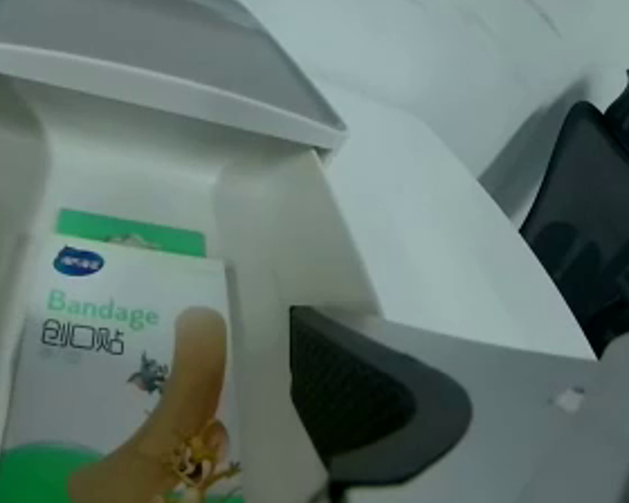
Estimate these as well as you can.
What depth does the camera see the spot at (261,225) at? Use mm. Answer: About 181 millimetres
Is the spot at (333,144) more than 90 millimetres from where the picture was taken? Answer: Yes
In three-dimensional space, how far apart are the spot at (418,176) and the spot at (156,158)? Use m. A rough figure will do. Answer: About 0.35 metres
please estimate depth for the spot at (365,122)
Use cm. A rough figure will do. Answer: About 47 centimetres
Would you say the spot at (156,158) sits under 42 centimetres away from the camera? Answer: Yes
